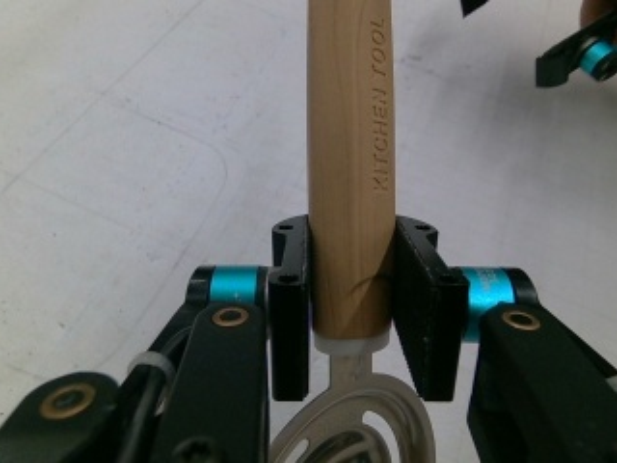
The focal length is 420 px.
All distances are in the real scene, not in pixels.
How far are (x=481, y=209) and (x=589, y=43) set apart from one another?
0.326 feet

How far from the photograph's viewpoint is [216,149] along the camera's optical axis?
0.823ft

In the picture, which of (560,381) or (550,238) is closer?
(560,381)

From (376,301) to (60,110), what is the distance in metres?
0.244

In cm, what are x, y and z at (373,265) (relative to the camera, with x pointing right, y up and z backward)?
(1.3, -0.7, -8.1)

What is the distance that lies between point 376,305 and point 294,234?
0.85 inches

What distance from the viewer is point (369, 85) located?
0.084 meters

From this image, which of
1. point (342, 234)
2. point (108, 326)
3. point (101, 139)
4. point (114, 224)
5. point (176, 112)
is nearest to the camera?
point (342, 234)

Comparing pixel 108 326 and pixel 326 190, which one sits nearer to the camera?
pixel 326 190

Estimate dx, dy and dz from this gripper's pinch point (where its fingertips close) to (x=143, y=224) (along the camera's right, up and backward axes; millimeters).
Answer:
(-96, 10, -102)

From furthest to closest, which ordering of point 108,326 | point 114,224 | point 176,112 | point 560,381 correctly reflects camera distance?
point 176,112, point 114,224, point 108,326, point 560,381

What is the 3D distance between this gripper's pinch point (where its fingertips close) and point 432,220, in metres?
0.142

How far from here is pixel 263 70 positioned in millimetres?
290

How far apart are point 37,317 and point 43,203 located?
0.062 m

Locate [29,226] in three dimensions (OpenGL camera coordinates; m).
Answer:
(-0.138, 0.002, -0.205)

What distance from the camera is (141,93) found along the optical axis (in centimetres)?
26.3

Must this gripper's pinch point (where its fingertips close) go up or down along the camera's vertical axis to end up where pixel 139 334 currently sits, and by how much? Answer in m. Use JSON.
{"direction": "down", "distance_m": 0.039}

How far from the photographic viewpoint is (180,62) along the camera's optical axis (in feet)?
0.924

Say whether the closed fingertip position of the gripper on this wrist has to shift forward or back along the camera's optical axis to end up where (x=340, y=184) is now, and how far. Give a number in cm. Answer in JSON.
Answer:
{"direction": "back", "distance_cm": 3.1}

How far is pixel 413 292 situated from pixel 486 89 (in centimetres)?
28.3

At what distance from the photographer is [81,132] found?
0.240 meters

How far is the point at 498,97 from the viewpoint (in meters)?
0.302

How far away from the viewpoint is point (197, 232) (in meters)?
0.217

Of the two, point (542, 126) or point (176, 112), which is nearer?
point (176, 112)

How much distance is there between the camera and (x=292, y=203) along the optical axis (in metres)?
0.237

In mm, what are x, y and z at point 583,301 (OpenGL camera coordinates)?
(148, -38, -223)
